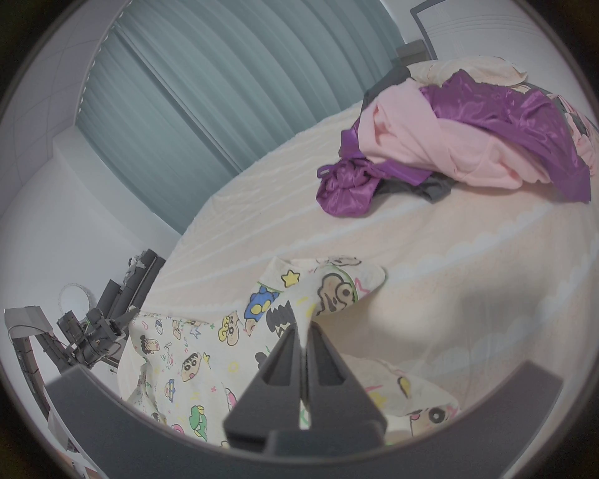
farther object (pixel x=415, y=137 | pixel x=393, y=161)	pixel x=393, y=161
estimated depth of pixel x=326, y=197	23.2 centimeters
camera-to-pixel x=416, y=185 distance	13.5 centimeters
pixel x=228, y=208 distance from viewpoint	59.5 centimeters
